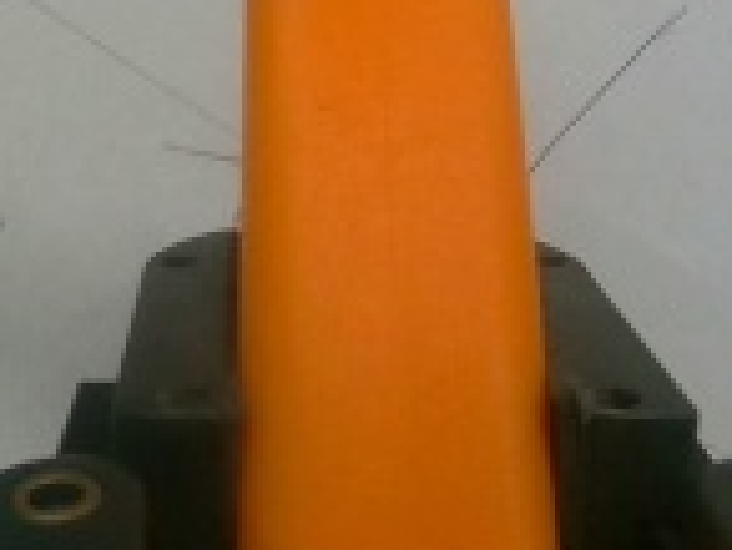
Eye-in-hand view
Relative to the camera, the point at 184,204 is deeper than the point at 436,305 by 12.8 centimetres.
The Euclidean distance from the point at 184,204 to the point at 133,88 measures 3.3 centimetres.
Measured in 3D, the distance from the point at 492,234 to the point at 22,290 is 13.6 centimetres.
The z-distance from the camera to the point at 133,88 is 23.0 centimetres.
